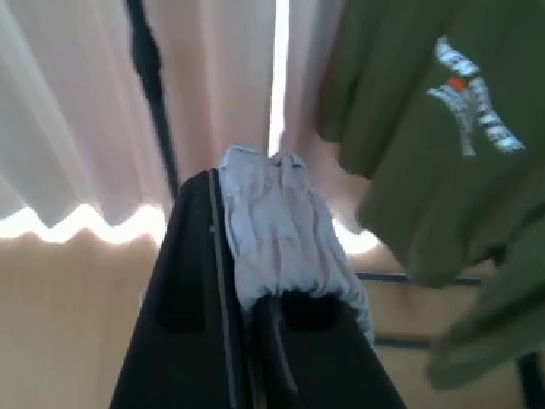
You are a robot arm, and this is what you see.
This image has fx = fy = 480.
Query: Kindly provide the distance between the point at 447,308 and the point at 361,120. (in m) Leave out the unit.
Result: 0.619
Query: the depth at the point at 361,120? (in m) Leave out the unit.
Result: 0.773
Query: I want to know how far the point at 31,367 is from the point at 309,57. (in m) Leave out the unit.
Result: 0.976
Query: Estimate the distance from the camera to the point at 100,402. (in m) Leave out the unit.
Result: 1.062
Query: What distance is the point at 31,367 from the camera at? (in m) Leave out the unit.
Result: 1.094
Query: which one is more distant the point at 309,57 or the point at 104,392
Result: point at 104,392
Query: Let me know whether the point at 503,111 is farther from the camera than 0.22 m. Answer yes or no.
Result: yes
Query: Length of the straight line joining the point at 100,402 and the point at 104,392? (in m) Leave out the unit.
Result: 0.024
